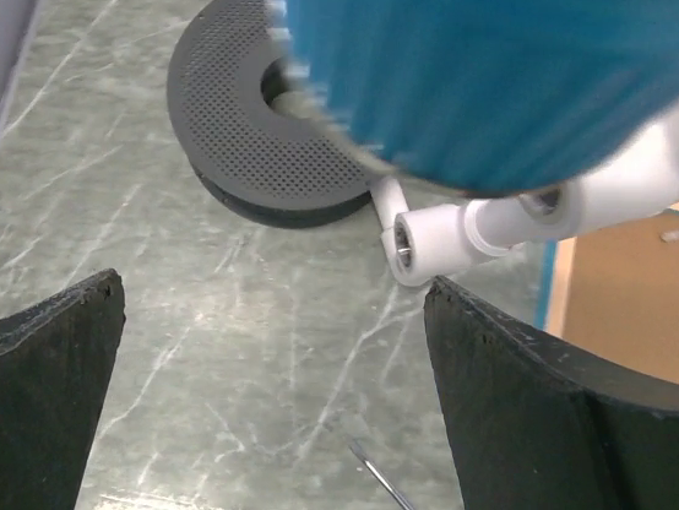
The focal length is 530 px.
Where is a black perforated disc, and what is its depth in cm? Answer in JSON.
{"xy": [270, 168], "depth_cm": 39.6}
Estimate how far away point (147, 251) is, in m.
0.445
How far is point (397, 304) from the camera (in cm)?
44.0
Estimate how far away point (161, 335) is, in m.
0.430
